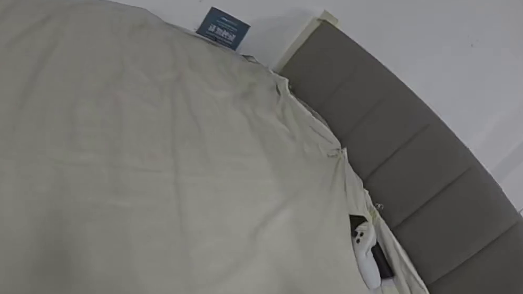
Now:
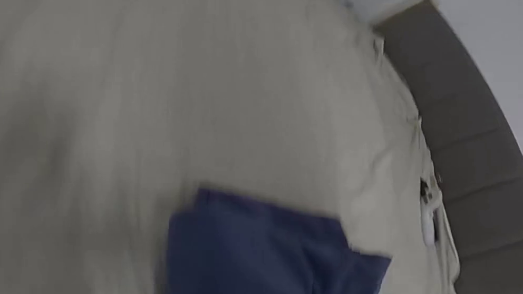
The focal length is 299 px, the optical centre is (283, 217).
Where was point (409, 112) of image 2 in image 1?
[329, 146]
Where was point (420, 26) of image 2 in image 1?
[322, 50]
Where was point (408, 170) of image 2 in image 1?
[326, 214]
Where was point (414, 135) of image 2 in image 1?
[336, 170]
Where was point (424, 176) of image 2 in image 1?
[358, 210]
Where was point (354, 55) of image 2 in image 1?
[235, 114]
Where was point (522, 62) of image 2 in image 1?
[453, 43]
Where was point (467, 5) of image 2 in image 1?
[370, 10]
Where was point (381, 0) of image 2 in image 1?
[282, 41]
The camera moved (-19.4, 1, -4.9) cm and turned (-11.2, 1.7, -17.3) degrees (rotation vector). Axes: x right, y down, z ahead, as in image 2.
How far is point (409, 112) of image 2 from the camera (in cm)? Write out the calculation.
In image 1: (329, 146)
Lens distortion: too large to triangulate
Estimated depth ≈ 80.6 cm
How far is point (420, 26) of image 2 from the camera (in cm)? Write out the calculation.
In image 1: (322, 50)
Lens distortion: too large to triangulate
Estimated depth ≈ 86.7 cm
